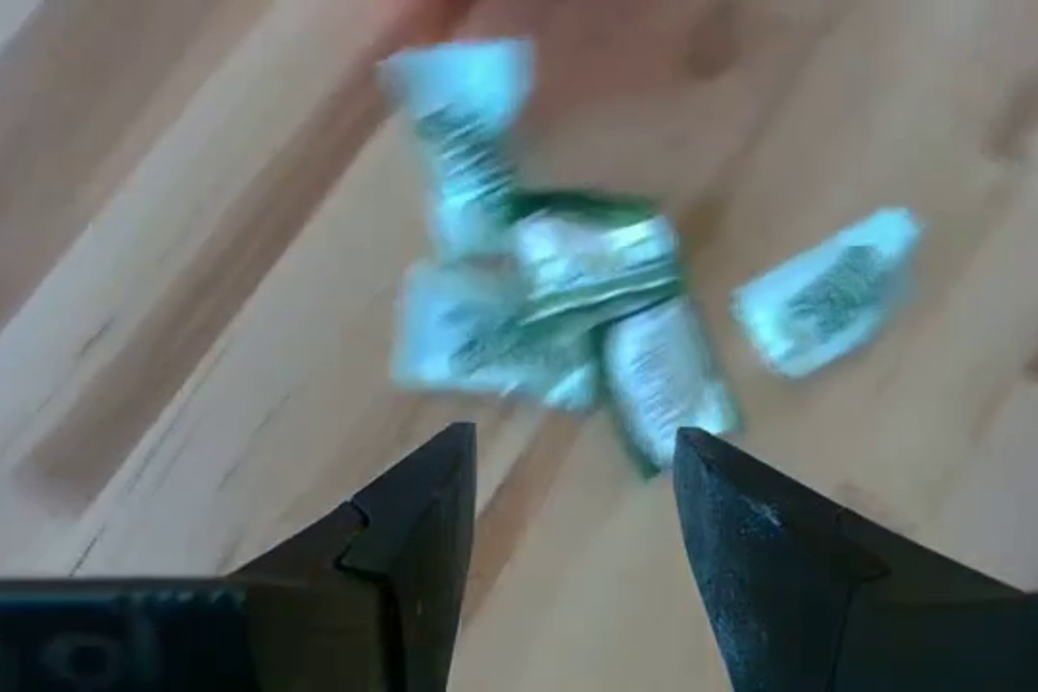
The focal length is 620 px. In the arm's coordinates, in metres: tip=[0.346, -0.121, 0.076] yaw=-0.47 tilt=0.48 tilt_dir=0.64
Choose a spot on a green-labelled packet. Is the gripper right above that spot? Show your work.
Green-labelled packet: pixel (456, 83)
Going straight down, the gripper lands at: (506, 436)
Error right in the picture ≈ -0.017 m
Error up in the picture ≈ 0.098 m
Picture right, in the arm's axes = (cos(yaw), sin(yaw)) = (cos(-0.47), sin(-0.47)) = (0.892, -0.453)
Picture up, in the arm's axes = (-sin(yaw), cos(yaw)) = (0.453, 0.892)
Move = error right × picture right + error up × picture up = -0.017 × (0.892, -0.453) + 0.098 × (0.453, 0.892) = (0.029, 0.095) m
Target = tip + move = (0.346, -0.121) + (0.029, 0.095) = (0.375, -0.026) m
Length of the move = √(0.029² + 0.095²) = 0.099 m
Lined up (within 0.02 m)? 0.099 ≥ 0.02, so no
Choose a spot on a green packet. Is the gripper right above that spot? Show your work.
Green packet: pixel (466, 352)
Going straight down, the gripper lands at: (506, 436)
Error right in the picture ≈ -0.012 m
Error up in the picture ≈ 0.024 m
Picture right, in the arm's axes = (cos(yaw), sin(yaw)) = (cos(-0.47), sin(-0.47)) = (0.892, -0.453)
Picture up, in the arm's axes = (-sin(yaw), cos(yaw)) = (0.453, 0.892)
Move = error right × picture right + error up × picture up = -0.012 × (0.892, -0.453) + 0.024 × (0.453, 0.892) = (0.000, 0.027) m
Target = tip + move = (0.346, -0.121) + (0.000, 0.027) = (0.346, -0.094) m
Length of the move = √(0.000² + 0.027²) = 0.027 m
Lined up (within 0.02 m)? 0.027 ≥ 0.02, so no
